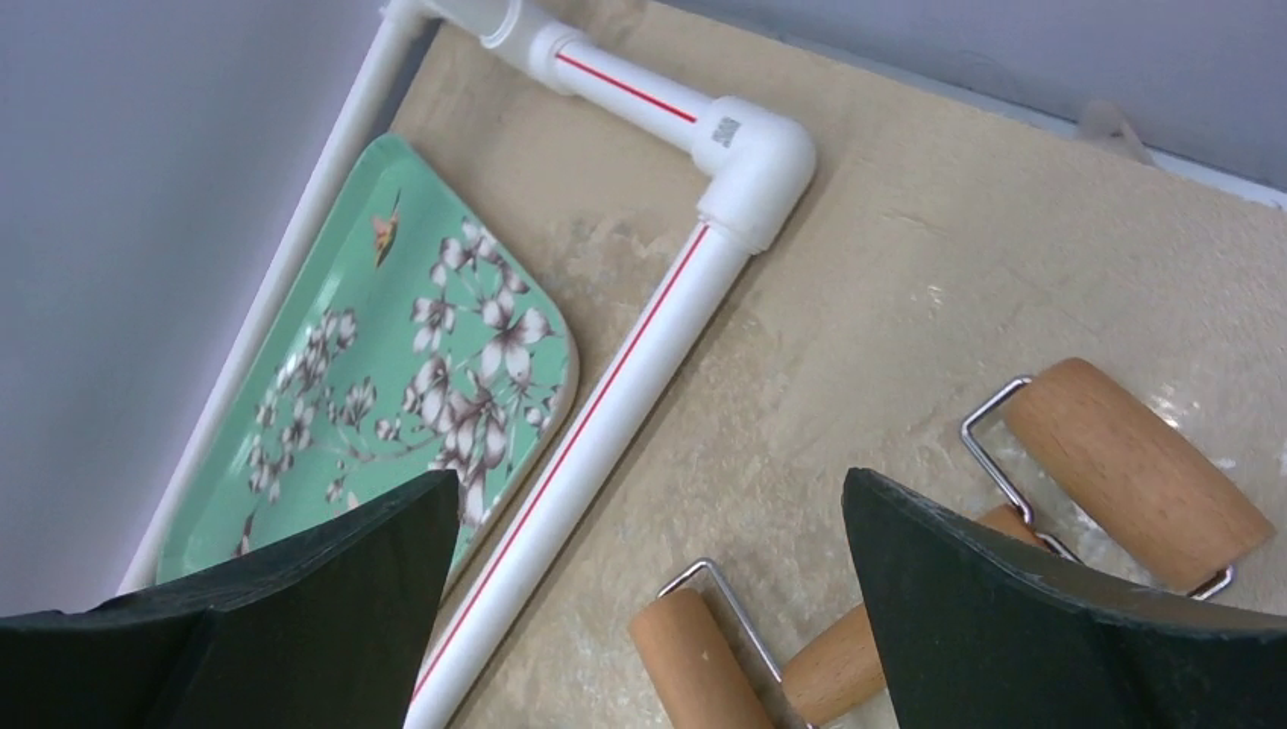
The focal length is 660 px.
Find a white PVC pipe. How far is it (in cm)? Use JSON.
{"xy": [703, 272], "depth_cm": 25.8}
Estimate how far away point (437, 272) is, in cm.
41.3
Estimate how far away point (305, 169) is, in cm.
51.6
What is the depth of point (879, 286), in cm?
24.0
